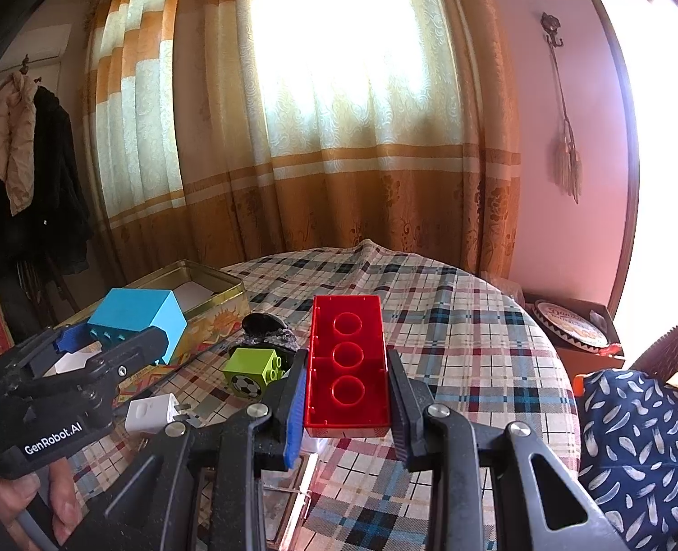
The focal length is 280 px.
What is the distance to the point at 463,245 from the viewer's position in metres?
0.605

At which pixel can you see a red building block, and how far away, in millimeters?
(346, 359), 110 millimeters

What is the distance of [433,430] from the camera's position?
6.8 cm

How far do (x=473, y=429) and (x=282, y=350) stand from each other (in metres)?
0.185

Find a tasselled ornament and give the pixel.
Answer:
(567, 156)

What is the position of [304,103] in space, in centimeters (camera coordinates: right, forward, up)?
(-9.7, 64.9, 47.0)

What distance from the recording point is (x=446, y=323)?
0.261 metres

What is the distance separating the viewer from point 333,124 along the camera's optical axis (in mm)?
620

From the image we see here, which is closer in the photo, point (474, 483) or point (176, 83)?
point (474, 483)

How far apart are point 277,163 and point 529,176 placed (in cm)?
69.2

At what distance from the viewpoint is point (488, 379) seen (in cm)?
18.0

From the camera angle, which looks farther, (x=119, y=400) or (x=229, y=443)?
(x=119, y=400)

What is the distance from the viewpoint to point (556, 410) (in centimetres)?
13.2

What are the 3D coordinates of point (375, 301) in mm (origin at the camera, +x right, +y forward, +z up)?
(17, 127, -12)

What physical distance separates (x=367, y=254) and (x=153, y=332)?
338 millimetres

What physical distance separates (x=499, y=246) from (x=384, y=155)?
1.117 feet

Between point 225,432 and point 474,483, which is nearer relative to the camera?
point 474,483

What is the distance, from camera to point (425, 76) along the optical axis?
544mm

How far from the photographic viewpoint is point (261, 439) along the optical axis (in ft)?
0.218
